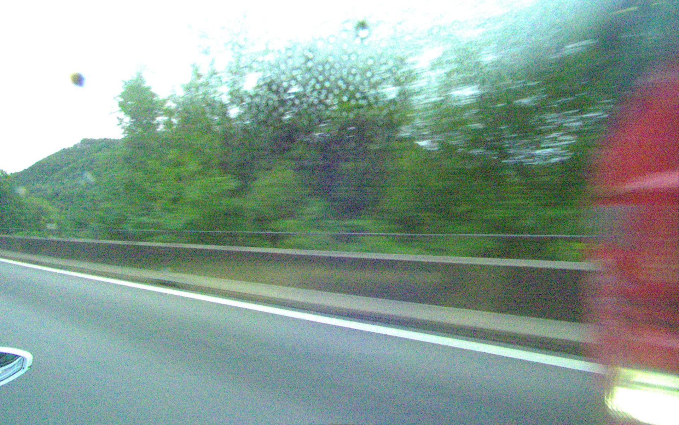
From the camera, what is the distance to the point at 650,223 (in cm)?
302

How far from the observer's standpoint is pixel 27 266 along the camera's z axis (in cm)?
1224

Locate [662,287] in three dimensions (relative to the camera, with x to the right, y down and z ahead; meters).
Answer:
(2.53, 0.51, 2.72)

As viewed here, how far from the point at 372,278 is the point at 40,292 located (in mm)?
7319

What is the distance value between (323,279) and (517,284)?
3.42 m

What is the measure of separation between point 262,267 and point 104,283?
450 centimetres

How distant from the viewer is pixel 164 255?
32.2 feet

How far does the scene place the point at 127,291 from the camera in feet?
25.5

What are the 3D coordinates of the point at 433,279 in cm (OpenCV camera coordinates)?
(151, 94, 559)

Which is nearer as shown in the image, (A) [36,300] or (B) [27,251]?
(A) [36,300]

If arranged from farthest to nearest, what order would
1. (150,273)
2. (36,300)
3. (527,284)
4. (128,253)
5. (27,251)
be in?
1. (27,251)
2. (128,253)
3. (150,273)
4. (36,300)
5. (527,284)

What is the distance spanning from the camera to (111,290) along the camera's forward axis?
7.96 m

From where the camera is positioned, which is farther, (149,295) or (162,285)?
(162,285)

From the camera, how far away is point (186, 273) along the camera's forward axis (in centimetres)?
927

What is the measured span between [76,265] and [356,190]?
516 inches

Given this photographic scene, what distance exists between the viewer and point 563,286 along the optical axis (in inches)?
184

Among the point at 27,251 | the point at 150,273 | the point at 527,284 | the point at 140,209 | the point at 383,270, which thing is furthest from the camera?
the point at 140,209

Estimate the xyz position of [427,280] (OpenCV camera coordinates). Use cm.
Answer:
(142, 97, 567)

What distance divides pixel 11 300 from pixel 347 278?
21.8 ft

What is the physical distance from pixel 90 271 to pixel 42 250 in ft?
22.1

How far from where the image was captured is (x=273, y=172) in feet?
74.5

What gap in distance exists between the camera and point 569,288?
15.2 feet

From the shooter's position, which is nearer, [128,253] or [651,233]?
[651,233]
